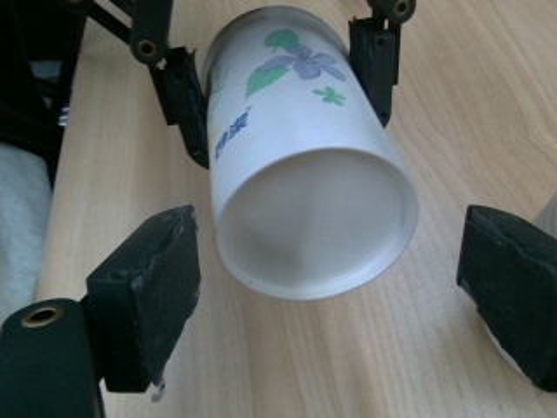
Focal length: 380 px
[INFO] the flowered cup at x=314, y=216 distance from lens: 97 mm
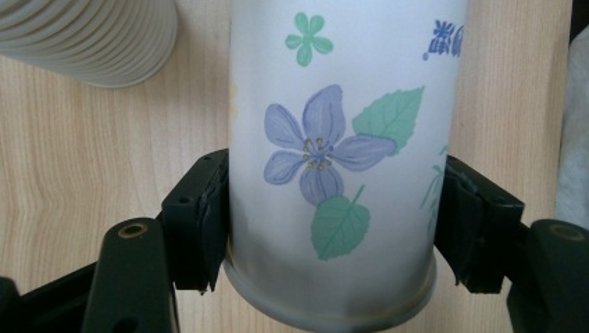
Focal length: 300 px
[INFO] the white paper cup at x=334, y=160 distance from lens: 52 mm
